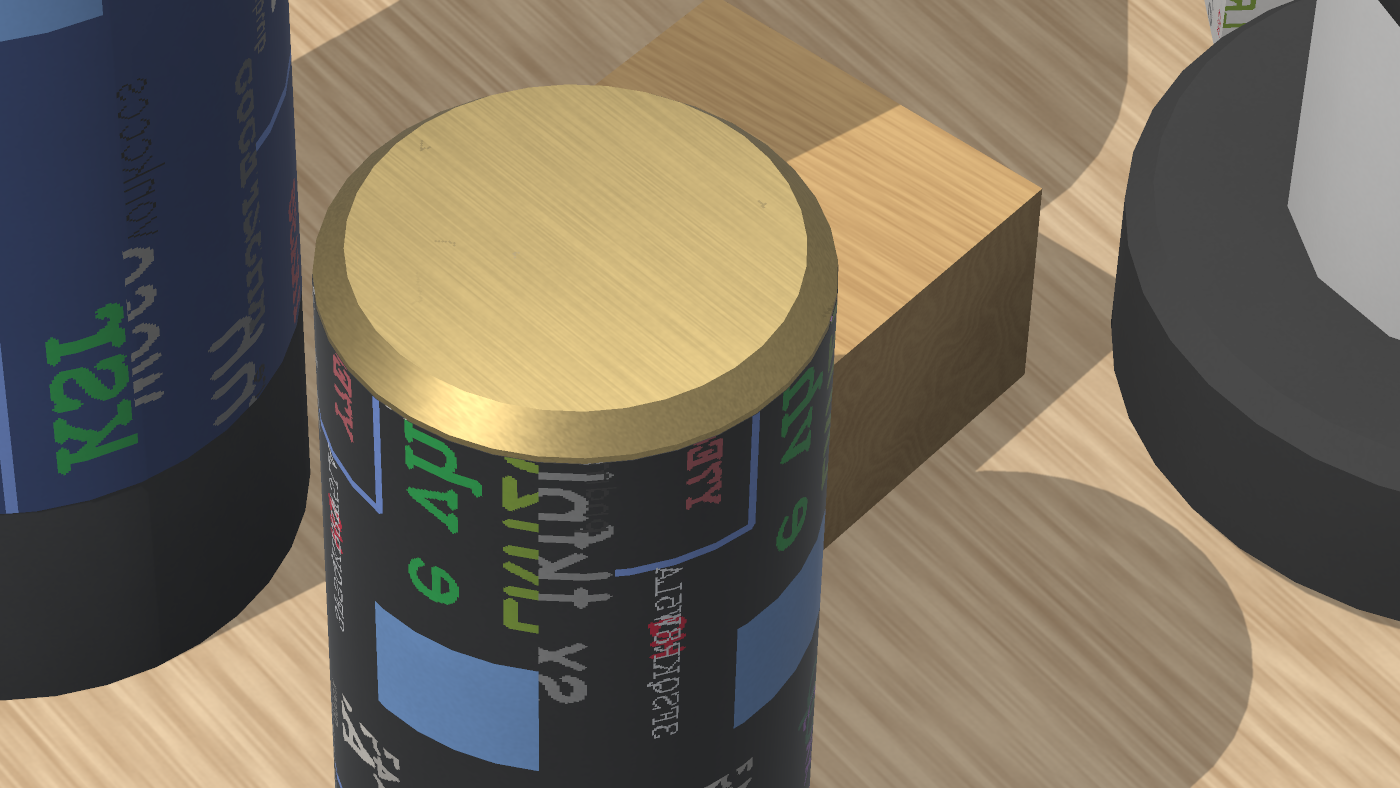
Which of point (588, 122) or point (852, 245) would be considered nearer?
point (588, 122)

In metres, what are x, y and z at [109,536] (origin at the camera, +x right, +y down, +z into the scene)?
(-0.083, 0.020, 0.745)

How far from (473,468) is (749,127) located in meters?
0.16

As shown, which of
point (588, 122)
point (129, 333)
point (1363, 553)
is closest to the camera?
point (588, 122)

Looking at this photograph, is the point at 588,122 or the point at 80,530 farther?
the point at 80,530

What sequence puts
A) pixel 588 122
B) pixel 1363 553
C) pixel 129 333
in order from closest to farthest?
pixel 588 122
pixel 129 333
pixel 1363 553

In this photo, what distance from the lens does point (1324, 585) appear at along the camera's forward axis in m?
0.78

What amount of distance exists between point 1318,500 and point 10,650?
0.624ft

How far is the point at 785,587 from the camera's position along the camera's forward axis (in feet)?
2.23

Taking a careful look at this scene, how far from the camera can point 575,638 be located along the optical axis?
26.12 inches

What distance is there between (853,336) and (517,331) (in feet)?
0.41

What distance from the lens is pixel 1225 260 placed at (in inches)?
30.82

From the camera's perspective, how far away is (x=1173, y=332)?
77.7 centimetres

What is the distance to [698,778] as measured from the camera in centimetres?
69.1

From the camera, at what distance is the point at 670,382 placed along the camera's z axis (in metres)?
0.64

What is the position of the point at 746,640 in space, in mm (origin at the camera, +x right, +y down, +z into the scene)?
(6, 32, 677)

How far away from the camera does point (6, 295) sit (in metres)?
0.70

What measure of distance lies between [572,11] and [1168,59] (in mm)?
98

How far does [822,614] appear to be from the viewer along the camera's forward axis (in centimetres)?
78.0

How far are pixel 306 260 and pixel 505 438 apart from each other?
194 mm

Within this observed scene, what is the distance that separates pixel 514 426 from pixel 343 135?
216mm

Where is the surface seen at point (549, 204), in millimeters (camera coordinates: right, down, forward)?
(-19, -24, 664)
